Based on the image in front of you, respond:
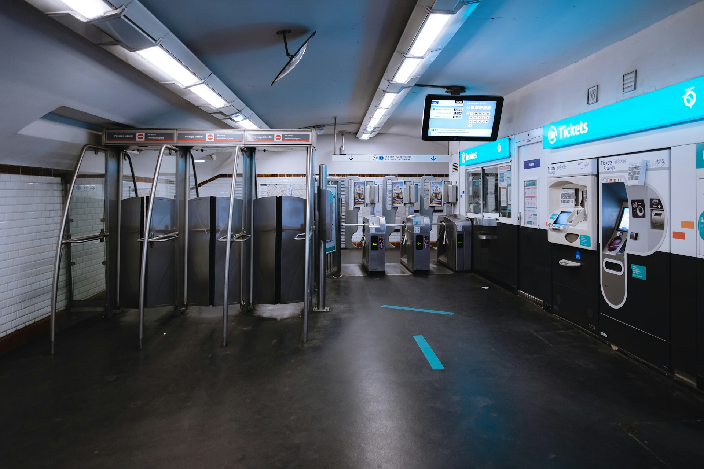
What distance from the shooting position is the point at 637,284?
3.44 metres

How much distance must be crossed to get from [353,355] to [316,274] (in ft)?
7.65

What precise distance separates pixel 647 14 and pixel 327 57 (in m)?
3.14

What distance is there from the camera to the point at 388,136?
1066cm

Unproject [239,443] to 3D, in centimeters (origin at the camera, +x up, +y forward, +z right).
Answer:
(-135, 230, -72)

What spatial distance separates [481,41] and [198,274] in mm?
4437

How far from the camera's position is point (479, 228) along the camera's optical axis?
275 inches

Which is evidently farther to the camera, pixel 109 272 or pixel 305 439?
pixel 109 272

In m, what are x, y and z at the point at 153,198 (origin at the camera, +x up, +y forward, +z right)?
(0.37, 3.73, -2.08)

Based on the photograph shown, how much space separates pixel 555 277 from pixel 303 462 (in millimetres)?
4014

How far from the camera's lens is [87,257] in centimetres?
468

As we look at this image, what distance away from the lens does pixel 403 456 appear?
218 centimetres

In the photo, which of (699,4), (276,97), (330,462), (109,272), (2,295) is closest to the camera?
(330,462)

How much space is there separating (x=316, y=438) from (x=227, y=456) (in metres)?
0.55

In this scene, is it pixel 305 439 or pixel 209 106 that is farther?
pixel 209 106

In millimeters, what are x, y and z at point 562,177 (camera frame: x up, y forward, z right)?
(691, 4297, 2538)

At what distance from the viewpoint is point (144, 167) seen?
5.69 meters

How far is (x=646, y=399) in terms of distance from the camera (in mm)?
2779

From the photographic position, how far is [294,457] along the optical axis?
85.7 inches

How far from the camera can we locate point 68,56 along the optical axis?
2.91 metres

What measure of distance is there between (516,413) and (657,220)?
2.19 meters

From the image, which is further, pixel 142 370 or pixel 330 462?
pixel 142 370

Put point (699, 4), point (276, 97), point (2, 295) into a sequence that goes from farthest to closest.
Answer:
point (276, 97)
point (2, 295)
point (699, 4)
